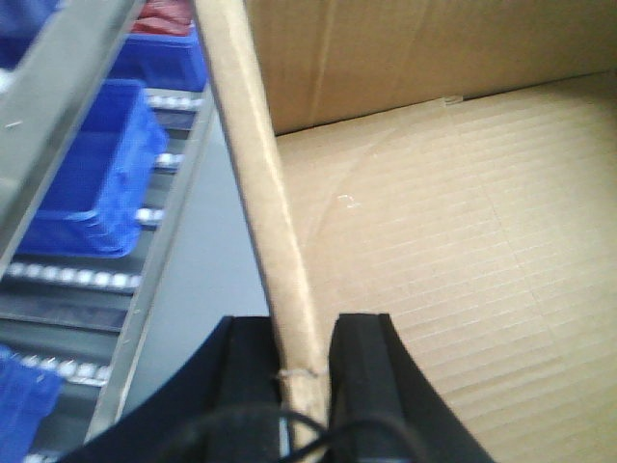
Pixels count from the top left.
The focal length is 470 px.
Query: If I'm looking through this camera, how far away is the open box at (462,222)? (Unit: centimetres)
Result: 30.7
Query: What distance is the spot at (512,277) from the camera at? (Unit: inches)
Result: 11.6
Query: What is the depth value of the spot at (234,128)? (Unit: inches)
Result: 4.1
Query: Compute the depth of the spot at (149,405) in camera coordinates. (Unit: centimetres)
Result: 7.8
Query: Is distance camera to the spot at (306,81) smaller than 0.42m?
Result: yep
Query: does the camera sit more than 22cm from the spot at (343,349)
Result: nope
